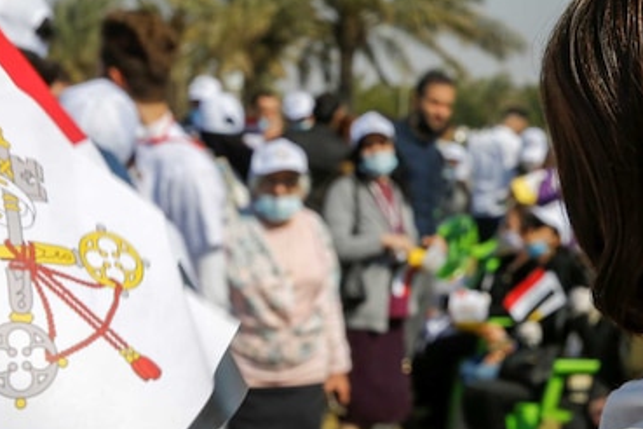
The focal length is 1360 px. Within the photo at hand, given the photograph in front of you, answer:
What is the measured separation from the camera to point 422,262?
330 inches

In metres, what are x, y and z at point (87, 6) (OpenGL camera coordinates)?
(-5.38, 4.78, -31.43)

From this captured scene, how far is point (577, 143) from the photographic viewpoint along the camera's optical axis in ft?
4.04

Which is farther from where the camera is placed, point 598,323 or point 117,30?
point 598,323

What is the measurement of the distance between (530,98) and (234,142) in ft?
83.6

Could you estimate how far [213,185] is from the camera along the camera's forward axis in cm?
498

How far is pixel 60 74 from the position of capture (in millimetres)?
4628

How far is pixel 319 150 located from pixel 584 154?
7305 mm

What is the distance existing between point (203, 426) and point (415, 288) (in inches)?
293

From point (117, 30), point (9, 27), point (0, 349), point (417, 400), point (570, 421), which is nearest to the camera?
point (0, 349)

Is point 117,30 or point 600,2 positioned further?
point 117,30

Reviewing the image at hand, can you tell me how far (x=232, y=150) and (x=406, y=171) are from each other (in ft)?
4.92

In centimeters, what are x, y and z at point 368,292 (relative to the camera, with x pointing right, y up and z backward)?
(26, -43, -746)

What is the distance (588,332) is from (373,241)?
131 cm

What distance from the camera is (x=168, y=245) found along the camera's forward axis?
1.26 meters

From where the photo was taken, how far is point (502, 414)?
23.3ft

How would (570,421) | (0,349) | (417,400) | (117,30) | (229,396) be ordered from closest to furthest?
(0,349) → (229,396) → (117,30) → (570,421) → (417,400)

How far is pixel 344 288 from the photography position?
747 cm

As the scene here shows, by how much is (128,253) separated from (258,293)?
4552 millimetres

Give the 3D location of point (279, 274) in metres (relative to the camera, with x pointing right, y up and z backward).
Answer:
(-0.18, -0.26, -5.75)

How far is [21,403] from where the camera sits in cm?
104

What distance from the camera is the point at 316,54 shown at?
83.7ft

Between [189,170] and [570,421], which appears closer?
[189,170]
